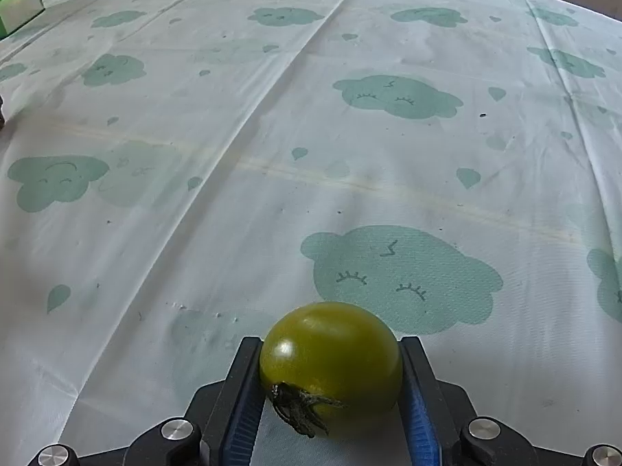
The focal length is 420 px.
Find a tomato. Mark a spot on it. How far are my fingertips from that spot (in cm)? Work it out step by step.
Where the fingertips would meet: at (333, 356), depth: about 12.9 cm
Tomato: at (329, 362), depth: about 9.8 cm
Forward = object depth - fingertip depth = 9.8 - 12.9 = -3.1 cm
Right of the fingertips: about -0.1 cm
Down from the fingertips: about -0.8 cm
Straight-line distance = sqrt(forward^2 + right^2 + down^2) = sqrt((-3.1)^2 + (-0.1)^2 + (-0.8)^2) = 3.2 cm
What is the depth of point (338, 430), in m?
0.099
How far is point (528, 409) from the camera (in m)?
0.116
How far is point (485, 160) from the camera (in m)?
0.192
